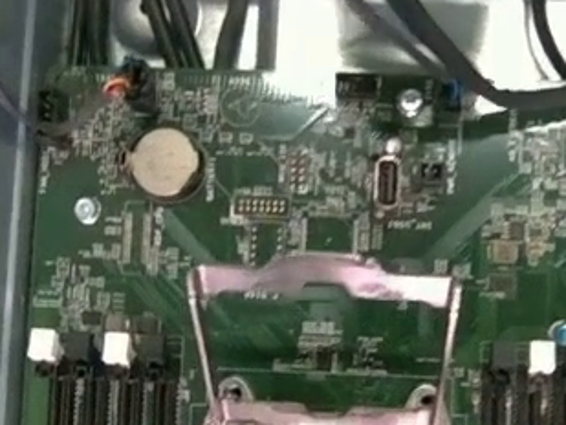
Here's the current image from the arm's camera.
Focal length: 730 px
Tell me if the point at (180, 4) is farther away than the point at (387, 336). Yes or no?
=> yes
How far are the green circuit board at (548, 218) and the cpu cover at (310, 272) from each other? Use a full sentence.
=> In the real scene, the green circuit board at (548, 218) and the cpu cover at (310, 272) are separated by 2.8 inches, point to point.
Using depth, how far is the point at (52, 255) from the point at (112, 169)? Use a full sentence.
=> The direct distance between the point at (52, 255) and the point at (112, 169) works out to 1.2 inches.
Report the point-to-point distance between the point at (180, 4) and the point at (387, 336). Use a full sentence.
=> The actual distance between the point at (180, 4) and the point at (387, 336) is close to 4.9 inches.
i need the depth for the green circuit board at (548, 218)
Use a full sentence.
=> The camera's distance to the green circuit board at (548, 218) comes out to 8.2 inches.
I'd like the distance from the camera to the cpu cover at (310, 272). Use a full sentence.
=> The camera's distance to the cpu cover at (310, 272) comes out to 8.3 inches.
